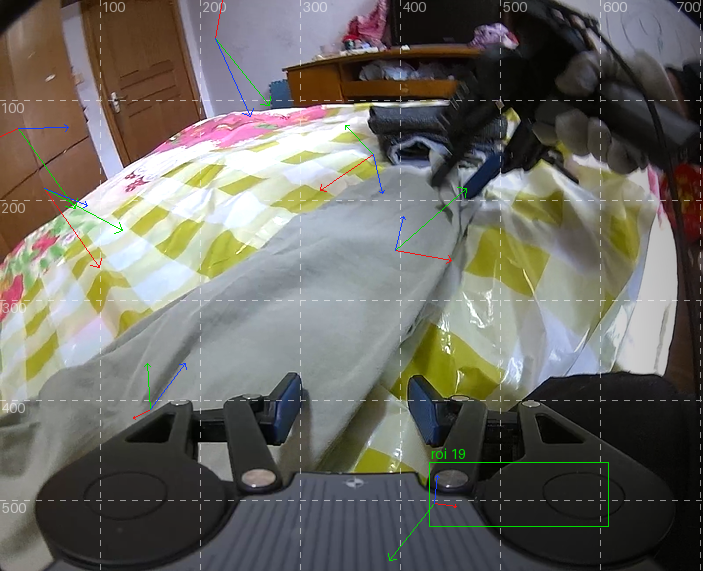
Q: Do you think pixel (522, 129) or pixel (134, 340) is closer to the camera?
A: pixel (134, 340)
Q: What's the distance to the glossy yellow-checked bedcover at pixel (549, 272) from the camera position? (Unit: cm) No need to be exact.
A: 22 cm
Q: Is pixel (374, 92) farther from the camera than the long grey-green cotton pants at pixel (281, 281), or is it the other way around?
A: pixel (374, 92)
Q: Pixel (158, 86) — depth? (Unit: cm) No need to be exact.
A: 203 cm
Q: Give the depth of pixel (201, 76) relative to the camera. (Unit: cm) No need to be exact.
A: 231 cm
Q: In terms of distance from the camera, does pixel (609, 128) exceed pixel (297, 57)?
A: no
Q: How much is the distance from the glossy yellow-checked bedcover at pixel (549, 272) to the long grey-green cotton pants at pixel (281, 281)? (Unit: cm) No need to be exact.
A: 20 cm
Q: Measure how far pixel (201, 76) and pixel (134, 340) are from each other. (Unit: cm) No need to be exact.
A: 332 cm
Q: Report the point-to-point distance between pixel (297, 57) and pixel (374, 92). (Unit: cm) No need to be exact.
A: 105 cm
